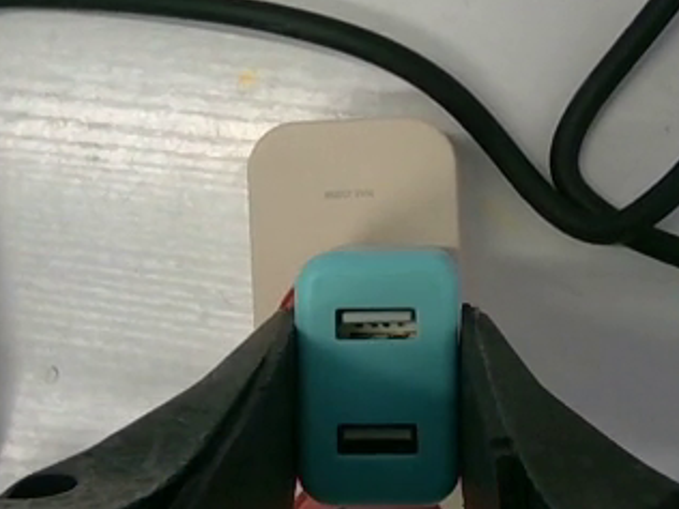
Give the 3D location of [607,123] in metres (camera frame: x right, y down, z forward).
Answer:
(0.060, -0.030, 0.185)

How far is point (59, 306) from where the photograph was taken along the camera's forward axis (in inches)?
8.22

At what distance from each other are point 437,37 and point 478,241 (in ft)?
0.155

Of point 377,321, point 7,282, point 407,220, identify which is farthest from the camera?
point 7,282

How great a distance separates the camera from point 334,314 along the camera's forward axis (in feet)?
0.437

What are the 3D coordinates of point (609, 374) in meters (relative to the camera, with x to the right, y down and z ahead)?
(0.062, 0.028, 0.190)

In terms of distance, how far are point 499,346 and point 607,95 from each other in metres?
0.083

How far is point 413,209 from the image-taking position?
165mm

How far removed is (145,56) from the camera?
0.656 ft

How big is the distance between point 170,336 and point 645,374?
0.111 meters

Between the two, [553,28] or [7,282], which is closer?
[553,28]

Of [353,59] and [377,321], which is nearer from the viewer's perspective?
[377,321]

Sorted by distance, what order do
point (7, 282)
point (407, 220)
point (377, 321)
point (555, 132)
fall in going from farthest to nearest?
1. point (7, 282)
2. point (555, 132)
3. point (407, 220)
4. point (377, 321)

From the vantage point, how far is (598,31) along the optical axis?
18.4 centimetres

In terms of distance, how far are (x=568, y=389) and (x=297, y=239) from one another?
0.074 m

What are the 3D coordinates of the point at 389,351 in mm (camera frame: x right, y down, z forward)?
(8, 15, 132)

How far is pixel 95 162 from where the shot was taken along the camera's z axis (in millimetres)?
204

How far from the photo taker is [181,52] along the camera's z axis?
7.82 inches

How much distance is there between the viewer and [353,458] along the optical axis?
0.435 feet

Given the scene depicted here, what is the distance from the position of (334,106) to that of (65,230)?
0.071m

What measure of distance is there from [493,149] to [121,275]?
0.093 meters

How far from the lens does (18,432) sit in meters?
0.213

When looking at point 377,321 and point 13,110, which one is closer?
point 377,321
